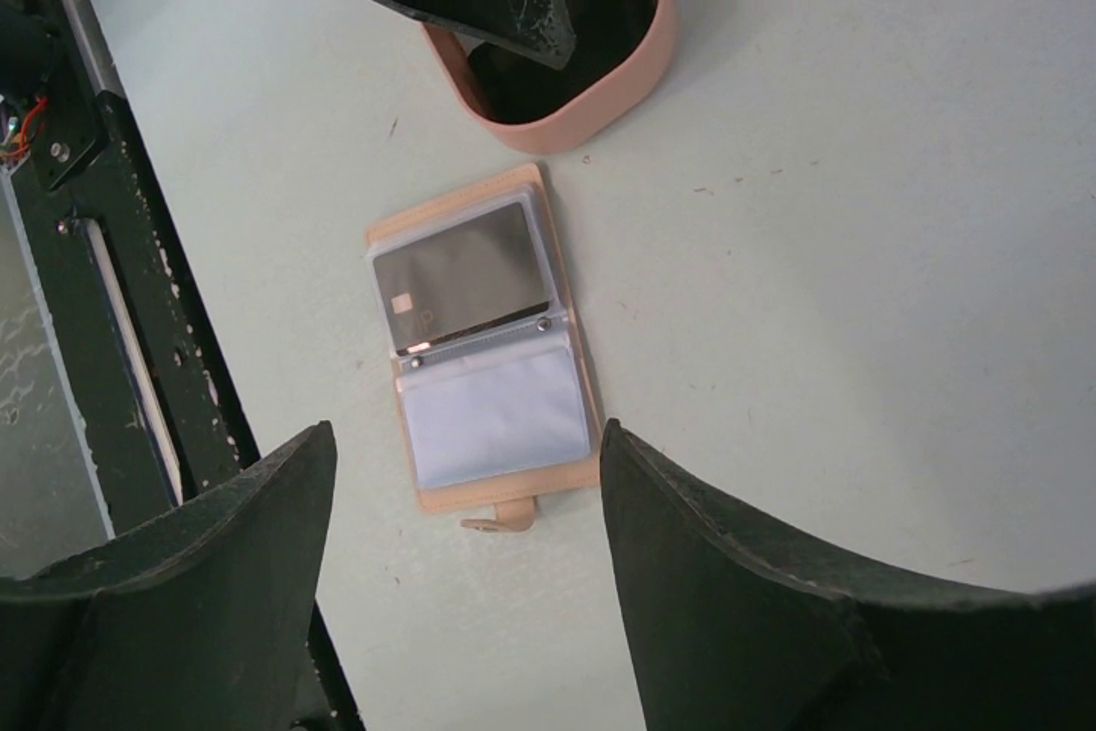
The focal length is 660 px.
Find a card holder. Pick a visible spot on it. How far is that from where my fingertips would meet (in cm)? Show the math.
Where the fingertips would meet: pixel (465, 440), depth ≈ 14.9 cm
Card holder: pixel (501, 425), depth ≈ 31.5 cm
Forward = object depth - fingertip depth = 31.5 - 14.9 = 16.6 cm
Right of the fingertips ≈ 1.5 cm
Down from the fingertips ≈ 1.2 cm
Total distance = sqrt(forward^2 + right^2 + down^2) = sqrt(16.6^2 + 1.5^2 + 1.2^2) = 16.7 cm
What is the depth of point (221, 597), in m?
0.08
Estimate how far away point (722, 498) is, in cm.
10.3
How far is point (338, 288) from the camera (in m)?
0.38
